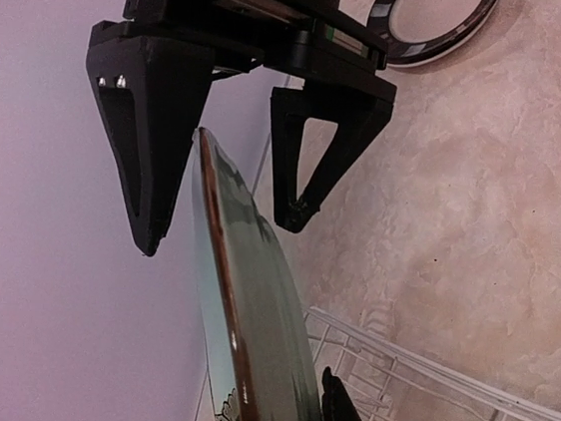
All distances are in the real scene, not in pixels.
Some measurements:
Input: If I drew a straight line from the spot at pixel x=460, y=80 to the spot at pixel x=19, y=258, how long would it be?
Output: 61.6 centimetres
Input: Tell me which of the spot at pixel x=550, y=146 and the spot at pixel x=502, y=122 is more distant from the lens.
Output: The spot at pixel x=502, y=122
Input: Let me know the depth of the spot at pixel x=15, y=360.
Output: 38.8 centimetres
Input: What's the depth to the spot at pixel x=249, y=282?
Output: 8.9 centimetres
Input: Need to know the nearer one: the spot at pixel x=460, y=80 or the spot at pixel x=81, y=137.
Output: The spot at pixel x=460, y=80
